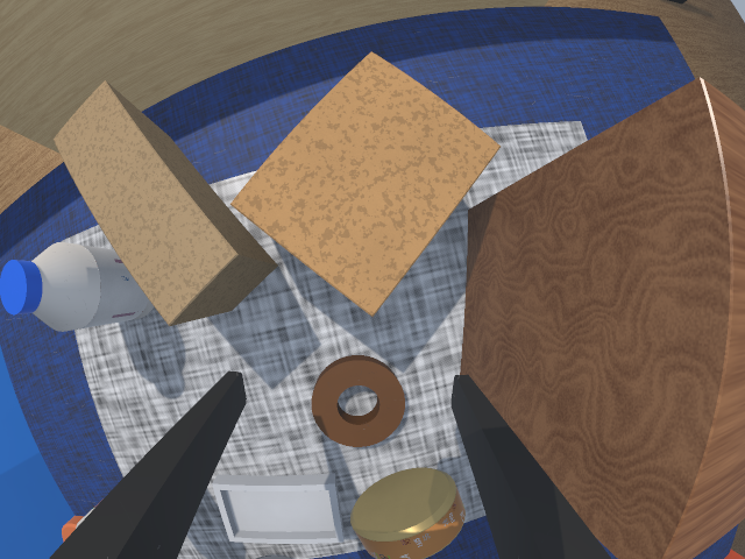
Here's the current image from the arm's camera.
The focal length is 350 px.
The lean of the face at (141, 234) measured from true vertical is 90°.
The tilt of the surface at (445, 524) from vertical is 57°.
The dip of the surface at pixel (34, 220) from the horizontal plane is 0°.
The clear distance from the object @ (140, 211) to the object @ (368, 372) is 0.083 m.
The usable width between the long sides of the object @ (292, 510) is 0.055 m.
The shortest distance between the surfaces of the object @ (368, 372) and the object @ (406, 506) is 0.041 m.
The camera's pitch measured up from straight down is 5°.
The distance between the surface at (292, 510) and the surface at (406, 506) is 0.111 m.
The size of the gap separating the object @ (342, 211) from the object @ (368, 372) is 0.039 m.
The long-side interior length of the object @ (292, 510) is 0.094 m.
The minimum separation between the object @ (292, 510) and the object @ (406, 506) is 0.015 m.
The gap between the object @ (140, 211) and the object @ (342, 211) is 0.011 m.
